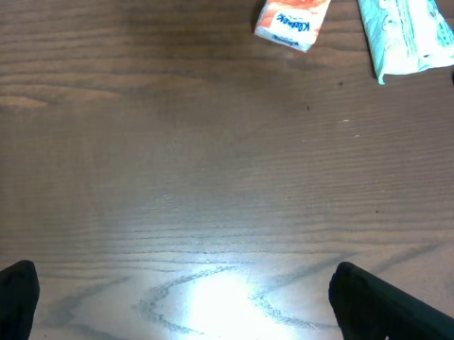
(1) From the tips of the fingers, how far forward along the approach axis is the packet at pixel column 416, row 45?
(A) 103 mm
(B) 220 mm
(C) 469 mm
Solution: (B) 220 mm
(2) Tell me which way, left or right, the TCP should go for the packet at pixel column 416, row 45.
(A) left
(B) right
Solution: (B) right
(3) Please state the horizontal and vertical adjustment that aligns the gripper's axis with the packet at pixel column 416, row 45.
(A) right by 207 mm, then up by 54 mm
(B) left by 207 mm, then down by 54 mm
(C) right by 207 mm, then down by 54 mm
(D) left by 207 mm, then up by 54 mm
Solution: (A) right by 207 mm, then up by 54 mm
